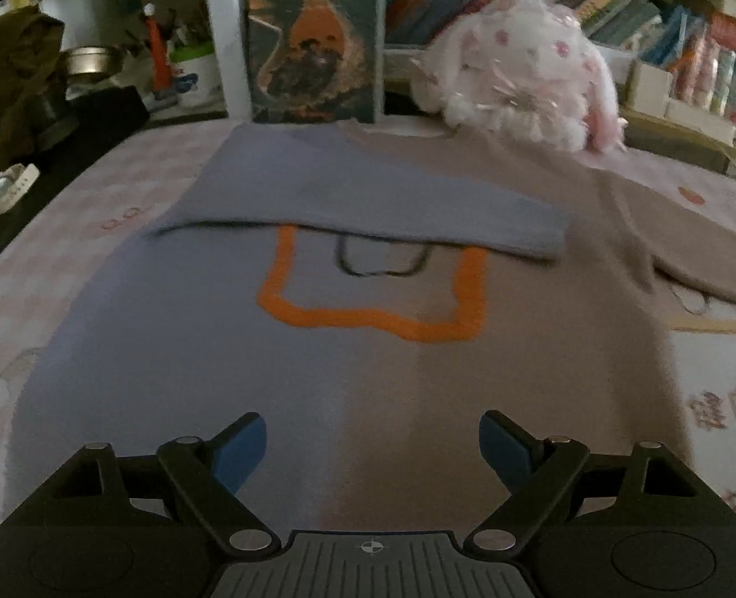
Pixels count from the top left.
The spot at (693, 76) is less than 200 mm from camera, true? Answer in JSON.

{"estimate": false}

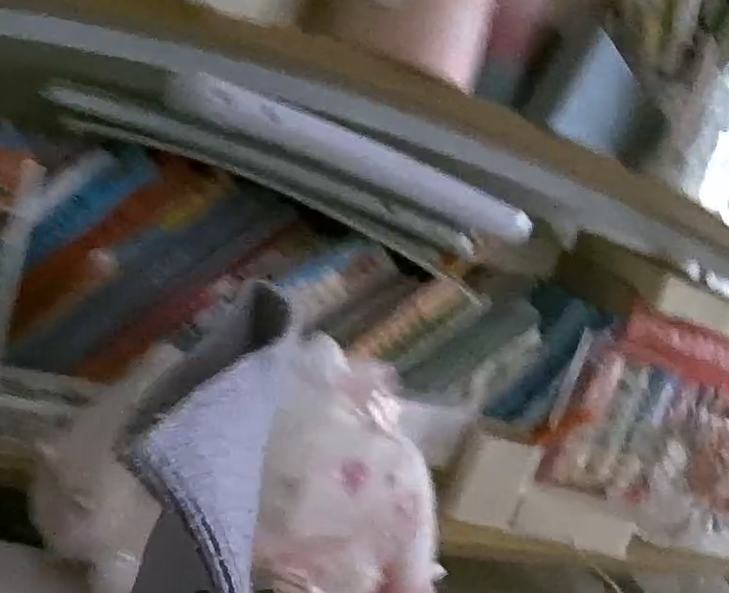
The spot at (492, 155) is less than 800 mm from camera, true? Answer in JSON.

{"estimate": true}

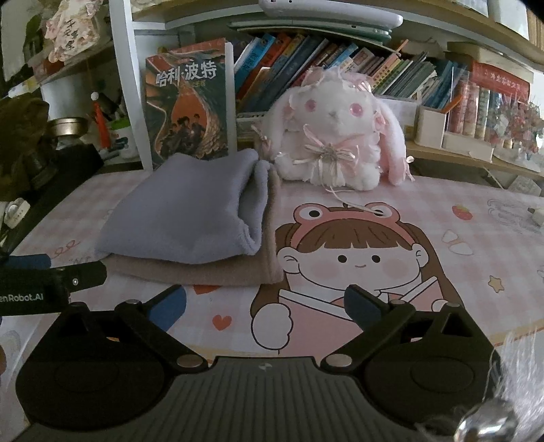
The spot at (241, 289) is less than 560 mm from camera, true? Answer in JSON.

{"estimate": true}

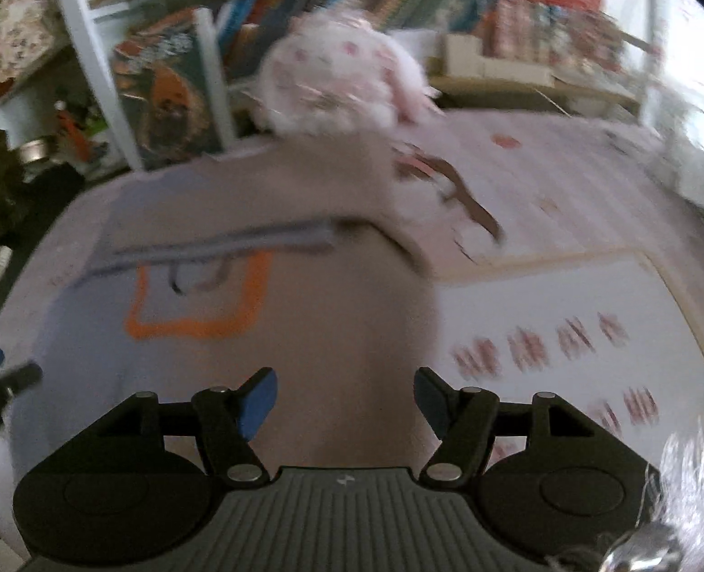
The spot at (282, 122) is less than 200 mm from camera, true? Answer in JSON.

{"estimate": false}

